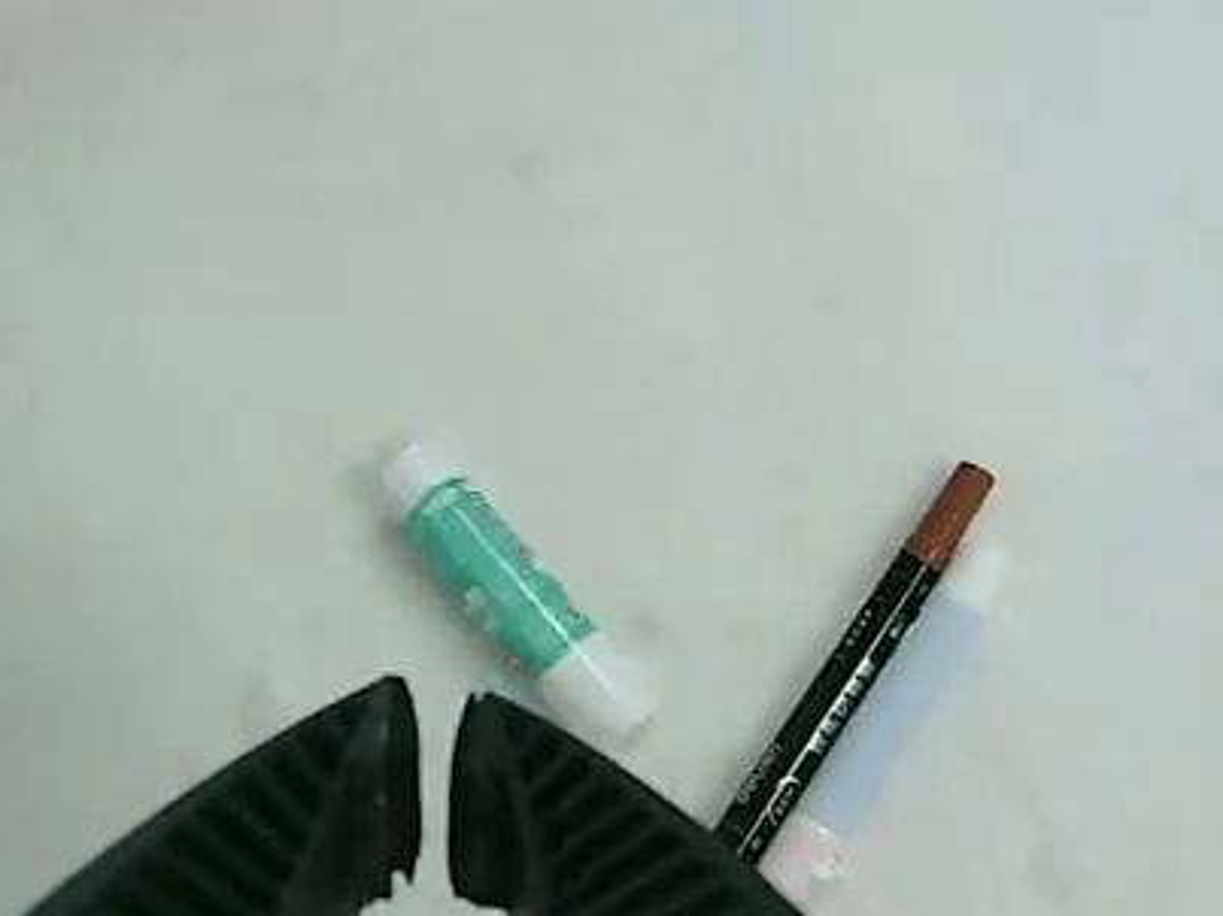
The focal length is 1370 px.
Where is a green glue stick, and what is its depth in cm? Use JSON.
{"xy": [596, 690], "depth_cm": 30.9}
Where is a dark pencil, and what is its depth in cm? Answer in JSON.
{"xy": [890, 608], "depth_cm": 30.4}
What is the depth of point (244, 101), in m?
0.350
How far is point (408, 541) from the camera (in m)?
0.325
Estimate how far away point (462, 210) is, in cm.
33.5
